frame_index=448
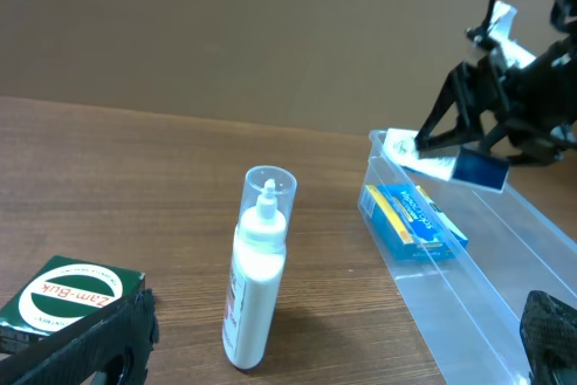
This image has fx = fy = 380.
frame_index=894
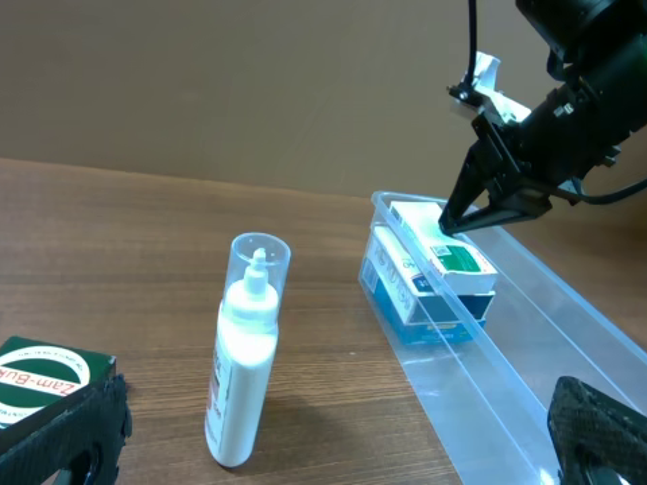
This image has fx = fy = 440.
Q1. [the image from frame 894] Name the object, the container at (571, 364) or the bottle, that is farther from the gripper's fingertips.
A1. The container

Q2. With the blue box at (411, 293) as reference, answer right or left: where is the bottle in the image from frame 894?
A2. Left

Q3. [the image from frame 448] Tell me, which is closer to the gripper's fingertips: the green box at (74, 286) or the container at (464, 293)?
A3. The container

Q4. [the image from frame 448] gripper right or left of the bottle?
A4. Right

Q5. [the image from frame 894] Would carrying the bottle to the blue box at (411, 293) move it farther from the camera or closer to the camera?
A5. Farther

